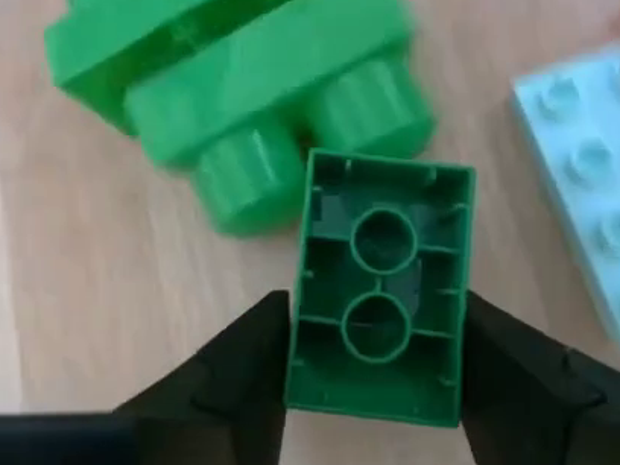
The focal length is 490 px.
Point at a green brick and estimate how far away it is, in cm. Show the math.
Location: (380, 287)
Endpoints: (371, 417), (396, 160)
Apparent size = sqrt((396 - 371)^2 + (417 - 160)^2) = 258 px
Real size: about 4.7 cm
Distance = focal length * real size / apparent size = 490 * 4.7 / 258 = 8.9 cm
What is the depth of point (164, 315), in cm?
13.1
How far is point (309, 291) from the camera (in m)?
0.096
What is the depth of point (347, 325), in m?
0.095
